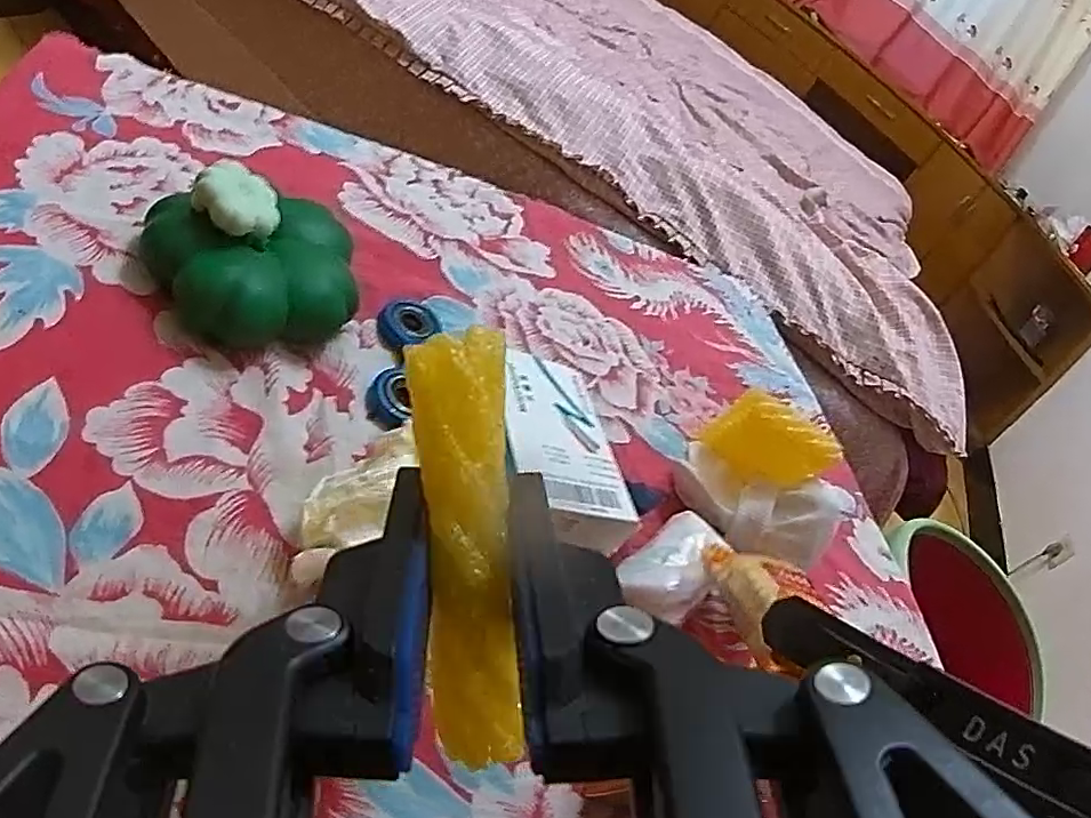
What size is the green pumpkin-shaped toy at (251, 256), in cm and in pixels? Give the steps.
Real size ≈ 7.9 cm
Edges: (199, 175), (307, 344)
Size in pixels = sqrt((307 - 199)^2 + (344 - 175)^2) = 201 px
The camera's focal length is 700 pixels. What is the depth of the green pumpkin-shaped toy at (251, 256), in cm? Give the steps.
Depth = focal length * real size / size in pixels = 700 * 7.9 / 201 = 27.5 cm
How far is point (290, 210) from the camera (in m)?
0.297
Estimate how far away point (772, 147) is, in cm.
134.9
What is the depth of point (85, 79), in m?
0.334
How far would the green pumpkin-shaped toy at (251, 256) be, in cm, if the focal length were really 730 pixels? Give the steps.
Depth = focal length * real size / size in pixels = 730 * 7.9 / 201 = 28.7 cm
